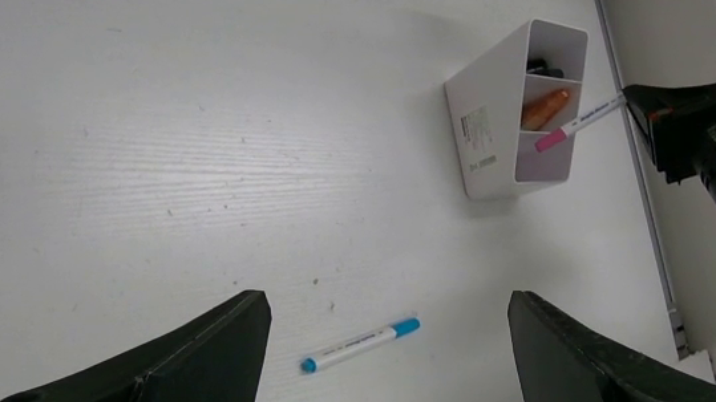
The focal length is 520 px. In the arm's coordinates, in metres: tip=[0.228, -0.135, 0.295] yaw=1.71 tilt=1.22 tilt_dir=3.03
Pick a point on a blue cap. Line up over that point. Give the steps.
Blue cap: at (405, 327)
Where the gripper would land: (177, 349)
Gap right in the image ~ 0.201 m
Gap up in the image ~ 0.027 m
Image right, in the arm's axes = (cos(yaw), sin(yaw)) = (cos(1.71), sin(1.71)) = (-0.139, 0.990)
Image up, in the arm's axes = (-sin(yaw), cos(yaw)) = (-0.990, -0.139)
Move = gap right * image right + gap up * image up = 0.201 * (-0.139, 0.990) + 0.027 * (-0.990, -0.139) = (-0.055, 0.195) m
Target = tip + move = (0.228, -0.135) + (-0.055, 0.195) = (0.173, 0.060) m
Distance to move = sqrt((-0.055)**2 + 0.195**2) = 0.203 m
Lined up to begin with (within 0.02 m)? 0.203 >= 0.02, so no
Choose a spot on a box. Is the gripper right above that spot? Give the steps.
Box: at (502, 165)
Where the gripper would land: (177, 349)
Gap right in the image ~ 0.278 m
Gap up in the image ~ 0.189 m
Image right, in the arm's axes = (cos(yaw), sin(yaw)) = (cos(1.71), sin(1.71)) = (-0.139, 0.990)
Image up, in the arm's axes = (-sin(yaw), cos(yaw)) = (-0.990, -0.139)
Move = gap right * image right + gap up * image up = 0.278 * (-0.139, 0.990) + 0.189 * (-0.990, -0.139) = (-0.226, 0.249) m
Target = tip + move = (0.228, -0.135) + (-0.226, 0.249) = (0.002, 0.114) m
Distance to move = sqrt((-0.226)**2 + 0.249**2) = 0.336 m
Lined up (within 0.02 m)? 0.336 >= 0.02, so no
